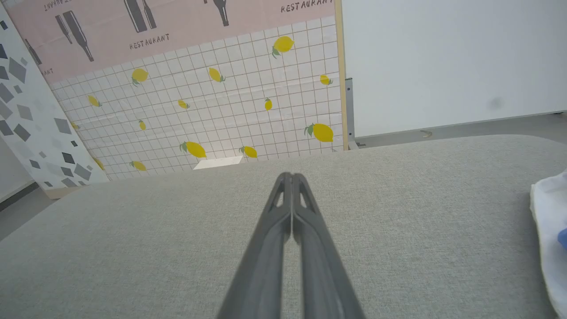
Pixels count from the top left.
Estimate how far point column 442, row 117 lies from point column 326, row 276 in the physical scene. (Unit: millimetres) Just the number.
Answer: 1246
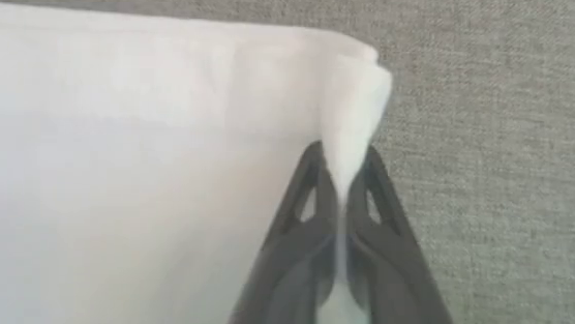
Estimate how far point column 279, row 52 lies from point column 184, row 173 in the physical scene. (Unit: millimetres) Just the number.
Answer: 36
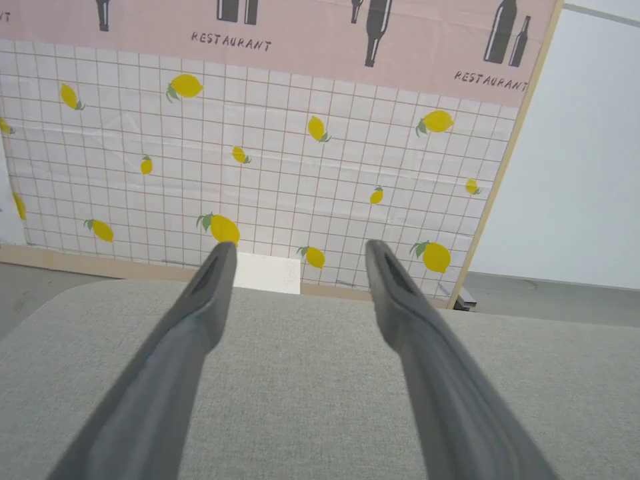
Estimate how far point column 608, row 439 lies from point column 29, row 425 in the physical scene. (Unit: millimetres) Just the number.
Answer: 450
